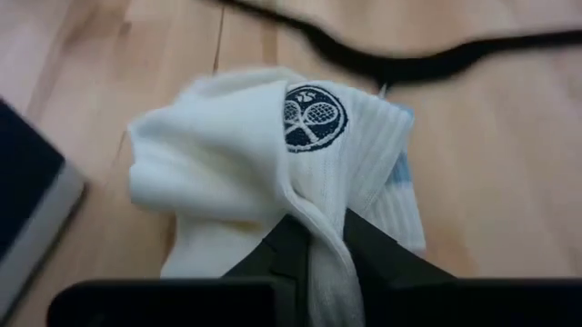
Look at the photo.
* **distance the surface at (399,94) to the surface at (156,184):** 15.0 cm
* **dist the surface at (0,184) to the surface at (337,209):** 13.2 cm
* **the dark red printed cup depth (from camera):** no dark red printed cup in view
